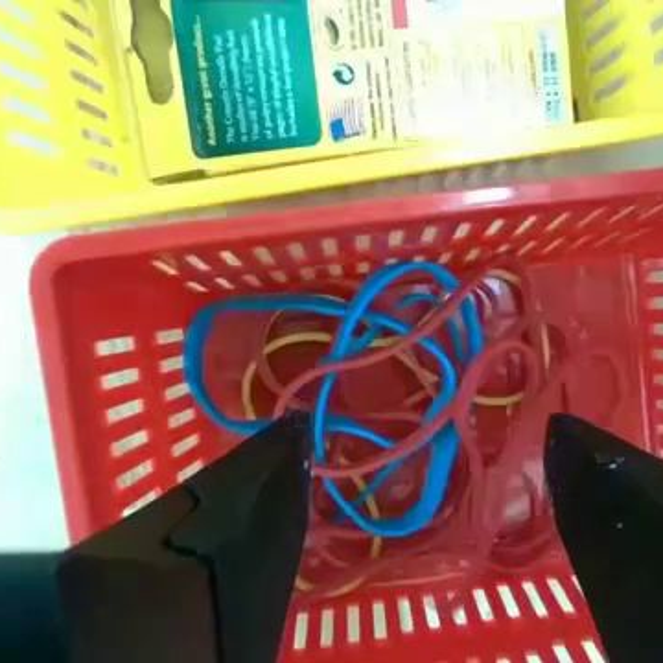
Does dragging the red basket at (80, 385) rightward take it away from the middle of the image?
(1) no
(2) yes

1

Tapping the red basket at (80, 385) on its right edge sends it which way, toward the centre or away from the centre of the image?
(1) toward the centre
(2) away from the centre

2

